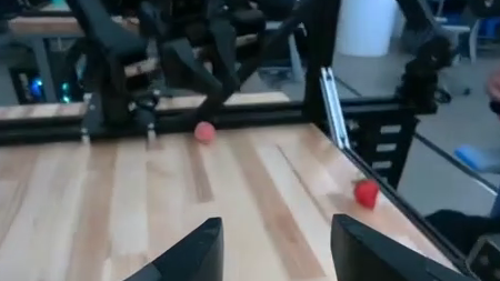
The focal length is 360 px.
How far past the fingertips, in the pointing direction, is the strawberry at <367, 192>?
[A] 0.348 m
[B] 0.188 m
A
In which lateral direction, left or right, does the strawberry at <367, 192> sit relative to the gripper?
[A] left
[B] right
B
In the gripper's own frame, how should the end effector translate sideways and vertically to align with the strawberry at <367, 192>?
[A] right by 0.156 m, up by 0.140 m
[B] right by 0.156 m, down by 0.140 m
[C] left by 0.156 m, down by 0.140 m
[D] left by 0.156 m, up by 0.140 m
B
